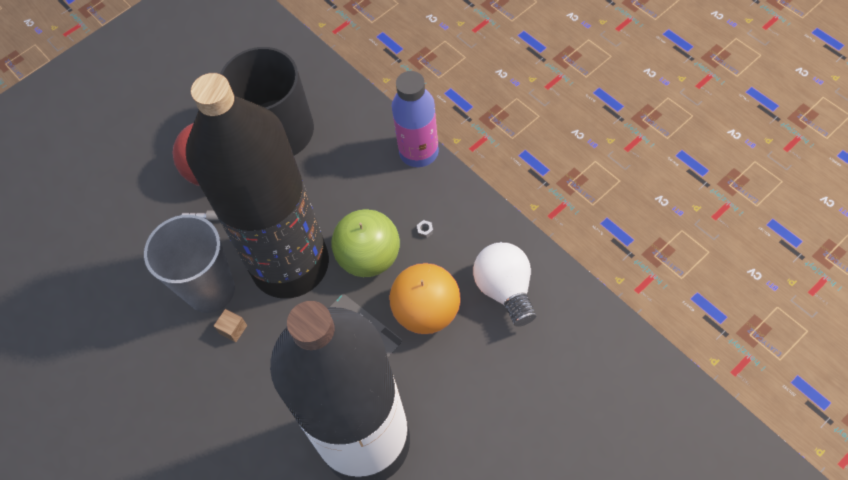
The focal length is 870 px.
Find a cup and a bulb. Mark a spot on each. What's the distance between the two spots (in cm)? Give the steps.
Cup: pixel (188, 257), depth: about 93.2 cm
Bulb: pixel (506, 280), depth: about 88.1 cm
Difference across the image: about 33.5 cm
Depth difference = 93.2 - 88.1 = 5.1 cm
Distance = sqrt(difference across the image^2 + depth difference^2) = sqrt(33.5^2 + 5.1^2) = 33.9 cm
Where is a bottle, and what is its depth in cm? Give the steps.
Position in the image: (341, 390)
Edge pixels: (287, 407), (393, 376)
Span in the image = sqrt((393 - 287)^2 + (407 - 376)^2) = 110 px
True span: about 8.6 cm
Depth = focal length * true span / span in the image = 870 * 8.6 / 110 = 68.0 cm
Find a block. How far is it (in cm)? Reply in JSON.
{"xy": [230, 325], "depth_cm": 90.9}
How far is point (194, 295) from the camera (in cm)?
88.5
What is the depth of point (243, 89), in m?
1.020
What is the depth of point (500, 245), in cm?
89.7
